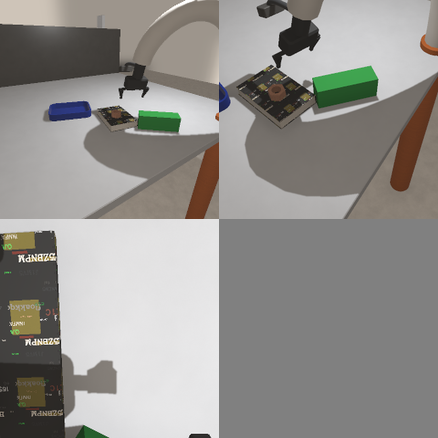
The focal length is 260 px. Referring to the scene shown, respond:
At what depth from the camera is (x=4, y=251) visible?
15.2 centimetres

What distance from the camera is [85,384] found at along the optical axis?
20.2 cm

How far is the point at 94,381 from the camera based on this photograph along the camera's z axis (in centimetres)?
20.3

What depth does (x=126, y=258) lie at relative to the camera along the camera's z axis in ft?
0.631

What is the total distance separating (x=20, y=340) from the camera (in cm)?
16.2

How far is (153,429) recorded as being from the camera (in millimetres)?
218
